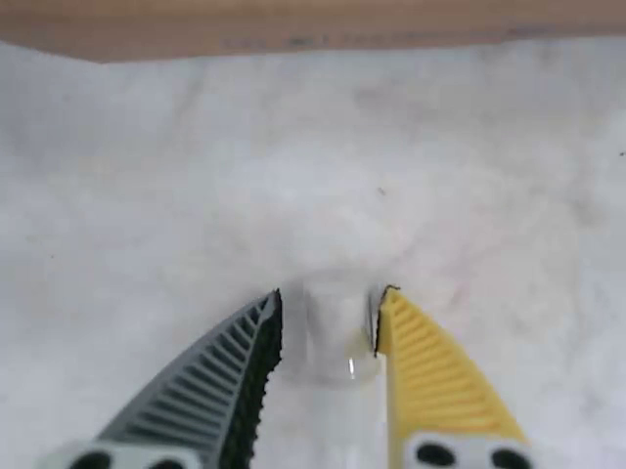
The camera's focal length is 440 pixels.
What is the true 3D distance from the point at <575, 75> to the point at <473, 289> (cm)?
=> 6.8 cm
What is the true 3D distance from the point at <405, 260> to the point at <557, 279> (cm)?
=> 4.9 cm
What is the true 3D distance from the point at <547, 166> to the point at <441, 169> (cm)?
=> 3.1 cm
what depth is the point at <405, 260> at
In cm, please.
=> 13.3 cm
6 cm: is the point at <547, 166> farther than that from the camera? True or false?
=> True
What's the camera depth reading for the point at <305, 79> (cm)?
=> 12.0 cm
